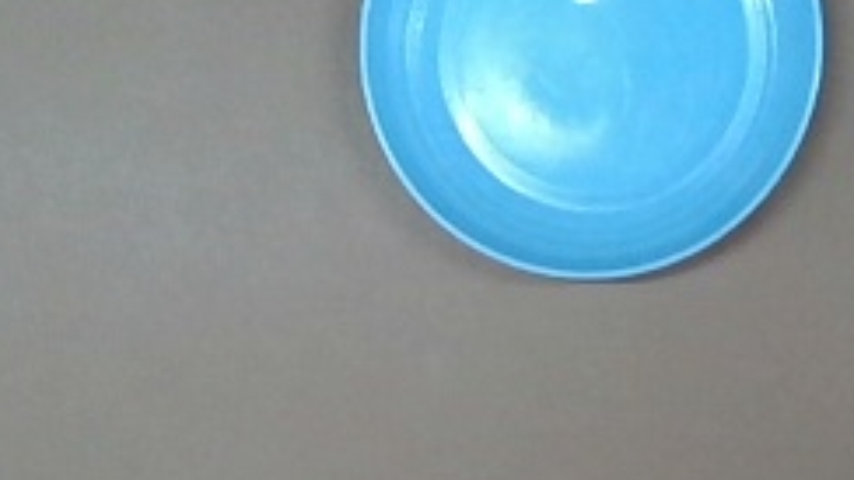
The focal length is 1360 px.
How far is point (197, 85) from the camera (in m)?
0.617
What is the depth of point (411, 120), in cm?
59.7
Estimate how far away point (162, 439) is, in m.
0.635
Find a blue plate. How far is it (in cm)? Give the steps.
Location: (589, 22)
Endpoints: (362, 43), (820, 43)
Size in the image = 820 - 362 = 458 px
Actual size ≈ 19.8 cm
Depth = focal length * actual size / size in the image = 1360 * 19.8 / 458 = 58.8 cm
